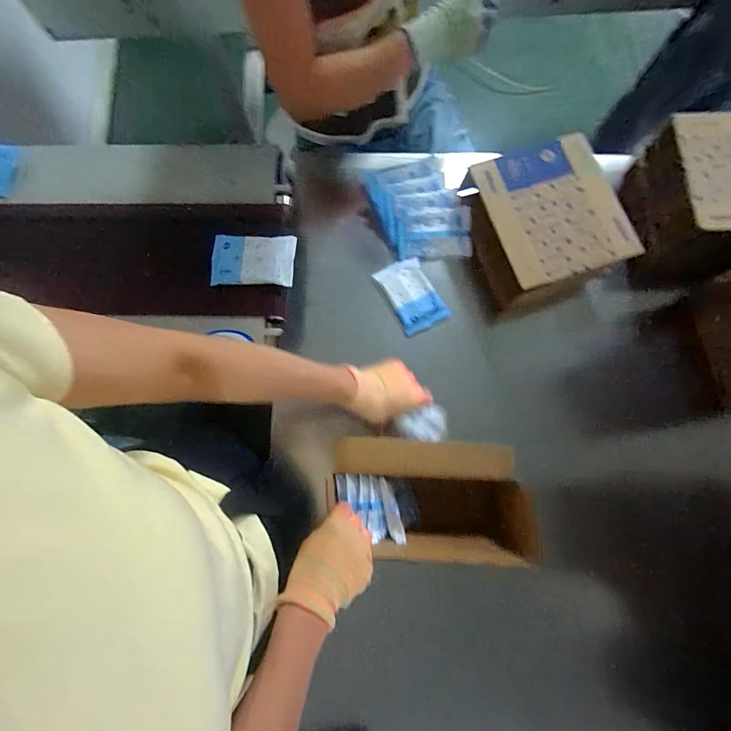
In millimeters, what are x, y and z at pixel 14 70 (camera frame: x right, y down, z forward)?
(-938, -789, 1009)

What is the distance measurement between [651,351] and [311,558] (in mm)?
667

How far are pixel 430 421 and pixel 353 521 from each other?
0.180 meters

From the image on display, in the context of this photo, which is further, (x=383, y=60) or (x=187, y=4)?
(x=187, y=4)

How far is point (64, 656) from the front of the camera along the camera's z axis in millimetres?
151

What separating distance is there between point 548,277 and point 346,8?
19.90 inches

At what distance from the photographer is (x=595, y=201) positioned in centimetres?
60.8

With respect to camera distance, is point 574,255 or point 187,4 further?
point 187,4

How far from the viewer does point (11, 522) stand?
0.158 m

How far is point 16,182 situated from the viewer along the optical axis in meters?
0.643

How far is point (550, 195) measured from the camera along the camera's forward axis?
610 millimetres

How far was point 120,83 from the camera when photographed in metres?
1.022

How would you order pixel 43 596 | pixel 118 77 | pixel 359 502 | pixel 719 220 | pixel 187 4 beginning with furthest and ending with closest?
pixel 118 77 > pixel 187 4 > pixel 719 220 > pixel 359 502 > pixel 43 596

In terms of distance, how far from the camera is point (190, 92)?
1024 millimetres

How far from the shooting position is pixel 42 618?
151 mm

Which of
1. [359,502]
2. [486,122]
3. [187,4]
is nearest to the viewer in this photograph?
[359,502]

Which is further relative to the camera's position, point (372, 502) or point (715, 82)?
point (715, 82)

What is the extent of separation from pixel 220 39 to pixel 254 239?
718 millimetres

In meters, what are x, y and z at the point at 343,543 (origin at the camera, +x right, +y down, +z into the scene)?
(-0.024, 0.196, 0.417)

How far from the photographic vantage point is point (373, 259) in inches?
28.26

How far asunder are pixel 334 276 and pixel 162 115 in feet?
2.767

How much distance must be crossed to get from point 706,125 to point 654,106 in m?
0.797

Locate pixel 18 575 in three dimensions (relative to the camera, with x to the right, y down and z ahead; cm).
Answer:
(-13.9, 8.4, 15.1)
